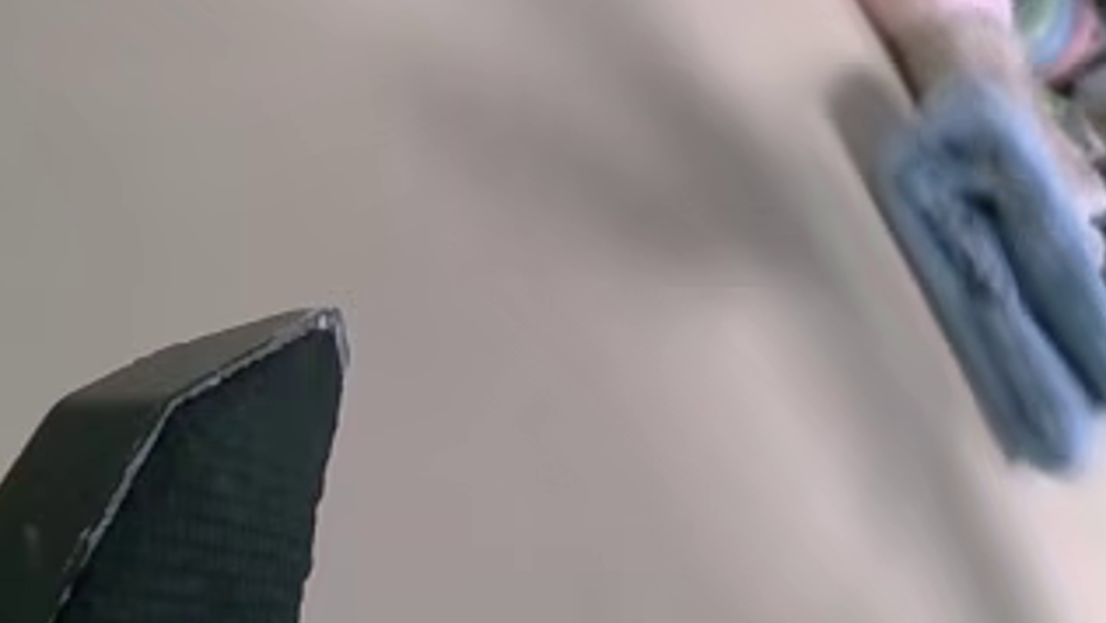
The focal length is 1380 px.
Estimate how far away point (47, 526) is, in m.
0.07
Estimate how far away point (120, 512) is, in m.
0.07
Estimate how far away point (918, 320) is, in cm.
49.7
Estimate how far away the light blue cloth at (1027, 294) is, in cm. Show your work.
True size ≈ 14.2 cm
Endpoints: (928, 95), (1095, 430)
Size in pixels = √((1095 - 928)² + (430 - 95)²) = 374 px
Distance = focal length · true size / size in pixels = 1380 · 14.2 / 374 = 52.4 cm
